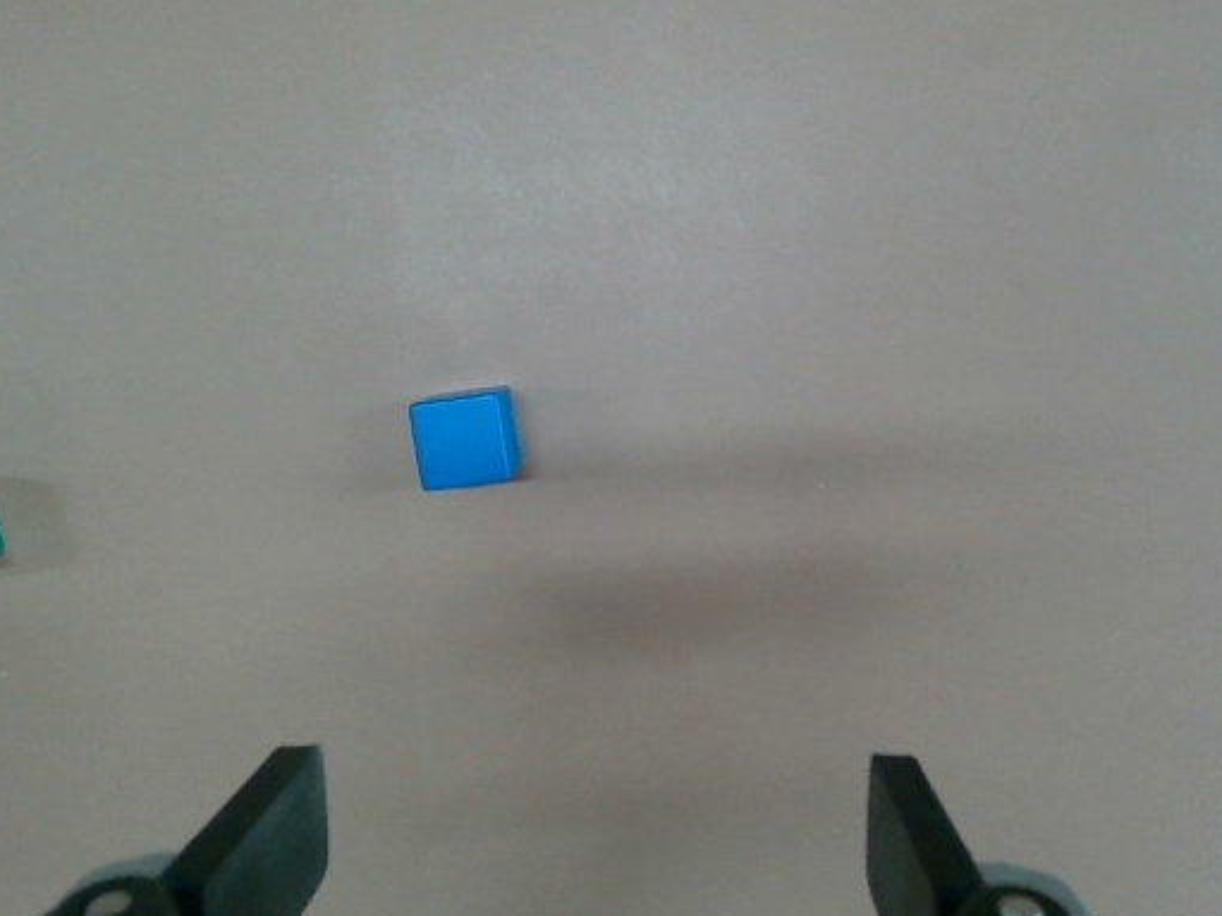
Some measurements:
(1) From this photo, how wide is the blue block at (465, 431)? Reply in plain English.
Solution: I'd say 55 millimetres.
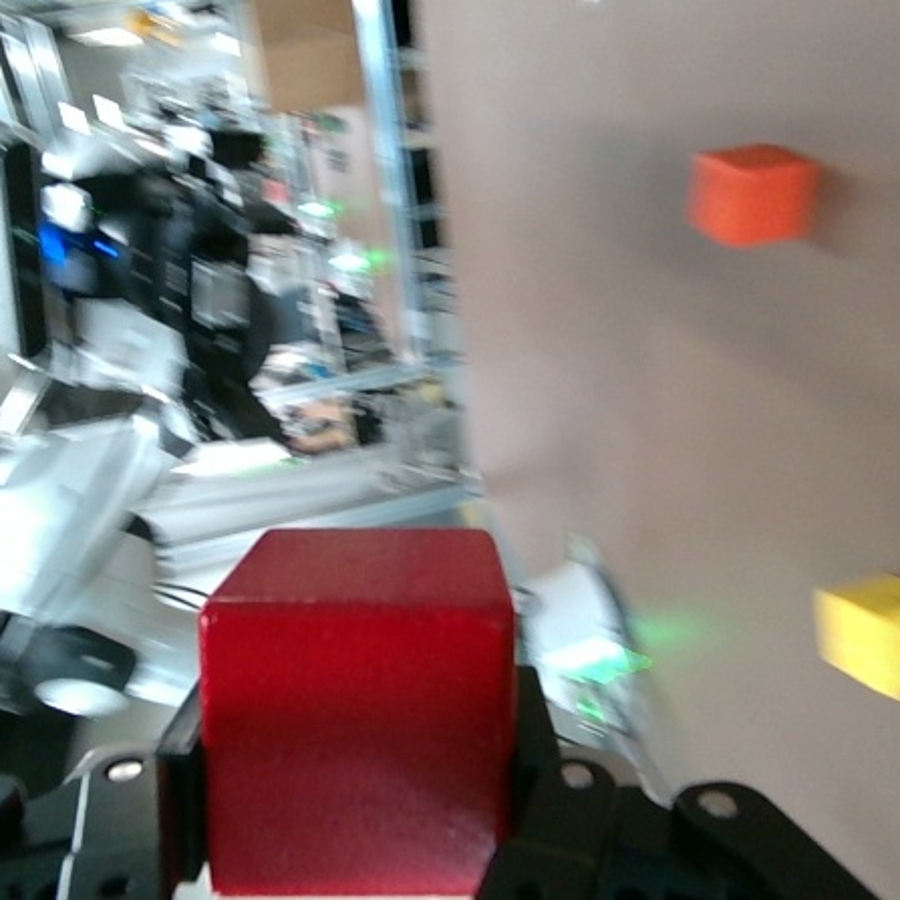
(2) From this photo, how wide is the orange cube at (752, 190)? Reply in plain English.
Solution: I'd say 74 millimetres.
